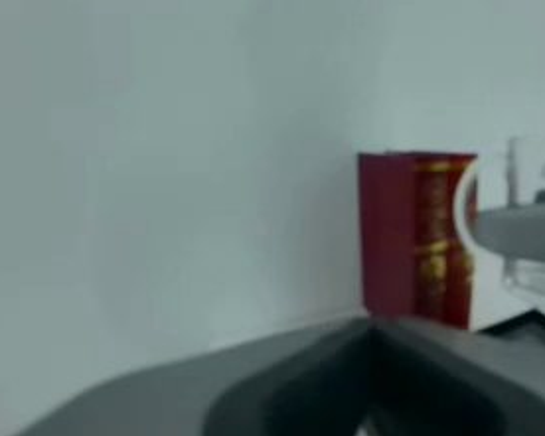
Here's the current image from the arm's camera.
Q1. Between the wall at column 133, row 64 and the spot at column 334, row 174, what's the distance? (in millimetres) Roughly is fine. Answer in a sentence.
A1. The real-world distance between the wall at column 133, row 64 and the spot at column 334, row 174 is approximately 325 mm.

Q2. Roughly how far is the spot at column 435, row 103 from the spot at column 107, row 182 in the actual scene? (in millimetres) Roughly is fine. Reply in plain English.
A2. Straight-line distance, the spot at column 435, row 103 to the spot at column 107, row 182: 524 mm.

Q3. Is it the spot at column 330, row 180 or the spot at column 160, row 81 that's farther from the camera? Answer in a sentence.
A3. Given the spot at column 330, row 180 and the spot at column 160, row 81, the farther one from the lens is the spot at column 330, row 180.

